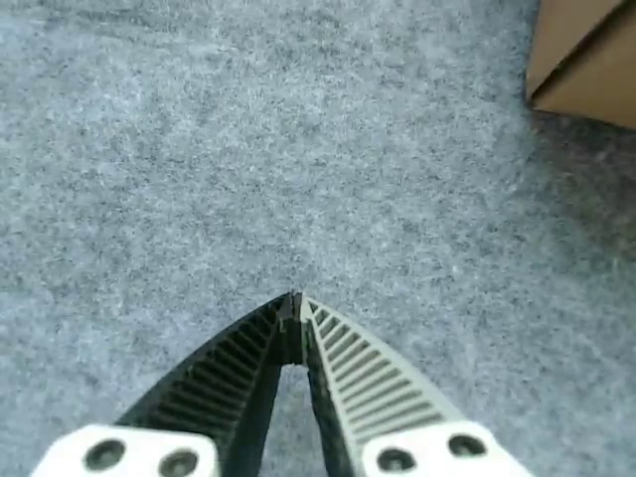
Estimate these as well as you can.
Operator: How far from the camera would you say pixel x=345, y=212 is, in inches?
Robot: about 5.3 in
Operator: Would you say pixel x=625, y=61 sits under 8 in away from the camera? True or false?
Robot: true
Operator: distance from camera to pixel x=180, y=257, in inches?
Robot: about 5.3 in
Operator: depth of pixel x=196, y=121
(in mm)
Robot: about 139 mm
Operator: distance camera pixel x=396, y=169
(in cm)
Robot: about 13.4 cm
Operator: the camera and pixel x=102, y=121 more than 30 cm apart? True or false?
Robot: false
